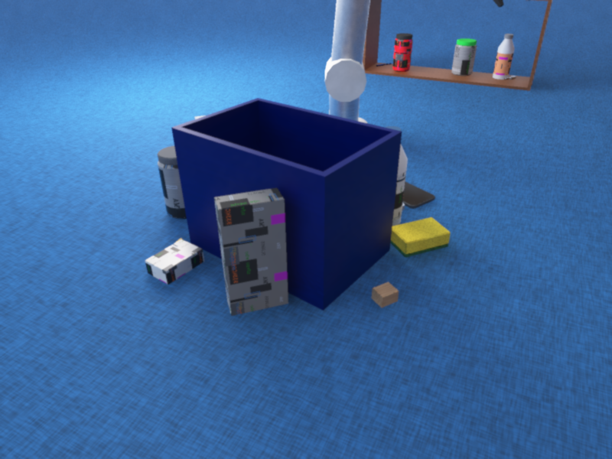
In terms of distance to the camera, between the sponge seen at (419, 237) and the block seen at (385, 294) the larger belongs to the sponge.
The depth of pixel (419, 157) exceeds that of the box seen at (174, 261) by 41.9cm.
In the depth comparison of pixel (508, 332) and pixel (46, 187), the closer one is pixel (508, 332).
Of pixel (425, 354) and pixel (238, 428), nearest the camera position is pixel (238, 428).
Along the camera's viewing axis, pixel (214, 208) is 76.5cm out.
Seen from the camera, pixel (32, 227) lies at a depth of 91.3cm.
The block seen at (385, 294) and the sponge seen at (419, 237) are 16.1cm apart.
